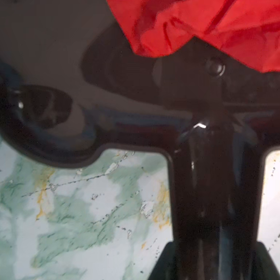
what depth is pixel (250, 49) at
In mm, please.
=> 55 millimeters
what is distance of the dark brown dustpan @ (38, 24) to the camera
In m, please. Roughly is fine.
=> 0.08 meters
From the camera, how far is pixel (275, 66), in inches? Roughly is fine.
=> 2 inches
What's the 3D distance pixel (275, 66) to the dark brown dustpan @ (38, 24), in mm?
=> 70 millimeters
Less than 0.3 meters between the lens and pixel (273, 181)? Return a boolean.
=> True
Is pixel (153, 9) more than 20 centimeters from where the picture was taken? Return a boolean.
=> False
